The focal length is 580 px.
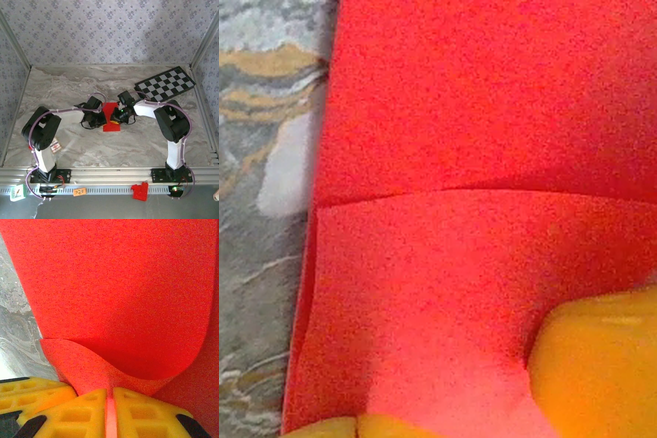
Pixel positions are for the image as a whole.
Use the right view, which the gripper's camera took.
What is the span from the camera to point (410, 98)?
0.075m

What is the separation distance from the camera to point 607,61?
0.097 metres

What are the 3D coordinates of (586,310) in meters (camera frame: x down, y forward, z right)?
(0.016, 0.104, 0.025)

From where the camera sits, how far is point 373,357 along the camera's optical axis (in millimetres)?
86

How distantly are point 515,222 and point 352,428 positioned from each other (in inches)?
1.59

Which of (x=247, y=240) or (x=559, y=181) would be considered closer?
(x=247, y=240)

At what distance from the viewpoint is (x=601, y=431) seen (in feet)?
0.297

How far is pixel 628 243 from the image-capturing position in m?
0.118

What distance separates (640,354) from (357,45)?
0.194 ft

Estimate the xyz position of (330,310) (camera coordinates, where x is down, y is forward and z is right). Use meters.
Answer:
(0.012, 0.078, -0.015)

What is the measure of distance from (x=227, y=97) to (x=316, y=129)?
0.039ft

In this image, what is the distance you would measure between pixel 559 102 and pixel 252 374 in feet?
0.200

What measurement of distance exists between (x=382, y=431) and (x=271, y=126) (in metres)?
0.045

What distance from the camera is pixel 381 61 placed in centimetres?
7.1

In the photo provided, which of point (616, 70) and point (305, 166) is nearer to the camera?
point (305, 166)

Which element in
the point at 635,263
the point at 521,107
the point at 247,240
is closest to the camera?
the point at 247,240

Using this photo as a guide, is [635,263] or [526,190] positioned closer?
[526,190]

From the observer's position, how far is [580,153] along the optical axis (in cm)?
10.1

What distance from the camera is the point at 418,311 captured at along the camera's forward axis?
88mm

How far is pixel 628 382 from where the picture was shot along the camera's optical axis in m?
0.089

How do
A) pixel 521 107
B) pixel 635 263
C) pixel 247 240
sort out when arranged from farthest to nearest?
pixel 635 263 → pixel 521 107 → pixel 247 240

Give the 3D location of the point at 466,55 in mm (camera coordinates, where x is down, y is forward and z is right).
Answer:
(-22, 79, 4)

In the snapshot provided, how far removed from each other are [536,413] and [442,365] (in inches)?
1.23
